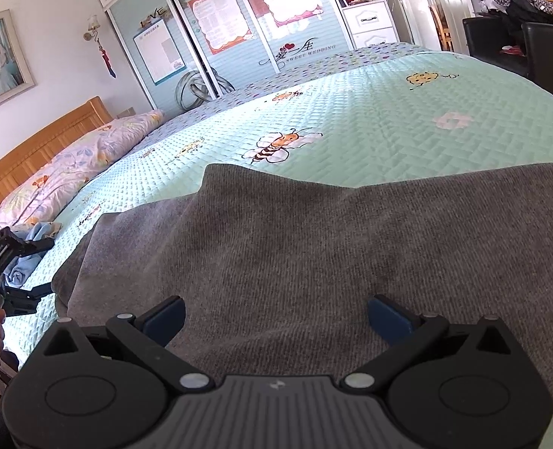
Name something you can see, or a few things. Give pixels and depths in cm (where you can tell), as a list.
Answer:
- bed (410, 111): 33.7 cm
- wooden headboard (41, 145)
- floral pillow (71, 164): 120.4 cm

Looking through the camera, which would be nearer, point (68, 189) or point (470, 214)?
point (470, 214)

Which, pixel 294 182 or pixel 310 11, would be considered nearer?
pixel 294 182

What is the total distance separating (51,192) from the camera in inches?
40.11

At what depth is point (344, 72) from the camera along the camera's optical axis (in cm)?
73.8

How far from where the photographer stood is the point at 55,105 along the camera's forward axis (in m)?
1.548

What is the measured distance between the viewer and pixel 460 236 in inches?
5.38

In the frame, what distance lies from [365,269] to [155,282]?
164 millimetres

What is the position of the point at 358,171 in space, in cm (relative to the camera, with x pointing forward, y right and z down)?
(27.1, 8.1, -5.3)

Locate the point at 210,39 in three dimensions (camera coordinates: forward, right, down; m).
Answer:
(2.134, -0.606, -1.707)

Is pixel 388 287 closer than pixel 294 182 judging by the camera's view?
Yes

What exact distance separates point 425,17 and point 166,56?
3616 millimetres

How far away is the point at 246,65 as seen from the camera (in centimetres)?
225.4

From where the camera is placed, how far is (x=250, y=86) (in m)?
1.374

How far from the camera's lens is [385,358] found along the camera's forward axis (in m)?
0.063

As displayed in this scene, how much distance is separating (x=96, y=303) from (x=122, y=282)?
3.8 centimetres

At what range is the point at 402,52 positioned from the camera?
801mm
